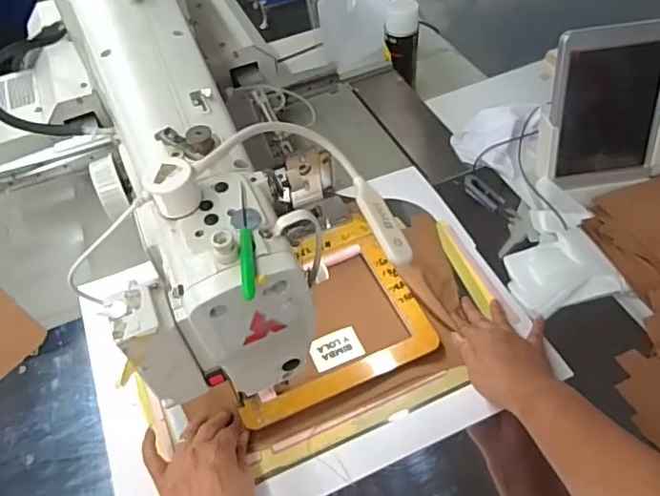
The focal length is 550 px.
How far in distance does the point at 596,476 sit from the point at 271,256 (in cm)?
30.3

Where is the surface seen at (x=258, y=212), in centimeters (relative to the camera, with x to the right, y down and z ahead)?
(-5.9, -2.9, 45.4)

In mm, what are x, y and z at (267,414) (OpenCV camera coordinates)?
(-67, 179, 591)

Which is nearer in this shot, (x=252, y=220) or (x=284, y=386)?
(x=252, y=220)

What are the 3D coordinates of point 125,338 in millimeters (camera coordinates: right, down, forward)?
(-149, 66, 400)

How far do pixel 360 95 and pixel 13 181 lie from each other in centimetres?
57.1

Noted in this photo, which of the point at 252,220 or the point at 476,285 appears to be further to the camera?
the point at 476,285

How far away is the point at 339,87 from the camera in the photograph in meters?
0.979

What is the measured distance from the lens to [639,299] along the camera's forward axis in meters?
0.676

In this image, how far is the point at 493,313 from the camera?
2.199 feet

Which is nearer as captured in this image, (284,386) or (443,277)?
(284,386)

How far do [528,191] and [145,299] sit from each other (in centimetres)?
60.0

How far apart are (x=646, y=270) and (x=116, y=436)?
2.146ft

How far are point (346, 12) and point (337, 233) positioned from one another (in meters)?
0.549

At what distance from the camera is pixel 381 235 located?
54.2cm

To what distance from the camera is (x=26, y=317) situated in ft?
2.391

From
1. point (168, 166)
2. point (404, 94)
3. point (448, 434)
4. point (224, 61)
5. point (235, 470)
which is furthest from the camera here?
point (404, 94)

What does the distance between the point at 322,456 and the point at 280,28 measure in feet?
6.004

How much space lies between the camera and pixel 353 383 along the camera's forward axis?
62.0 centimetres

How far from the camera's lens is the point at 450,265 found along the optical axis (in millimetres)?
725

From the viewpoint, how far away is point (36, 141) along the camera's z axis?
2.826 ft

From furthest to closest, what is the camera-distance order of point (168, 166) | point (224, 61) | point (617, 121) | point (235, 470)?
point (224, 61) > point (617, 121) > point (235, 470) > point (168, 166)

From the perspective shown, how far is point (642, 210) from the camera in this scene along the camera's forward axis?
28.62 inches
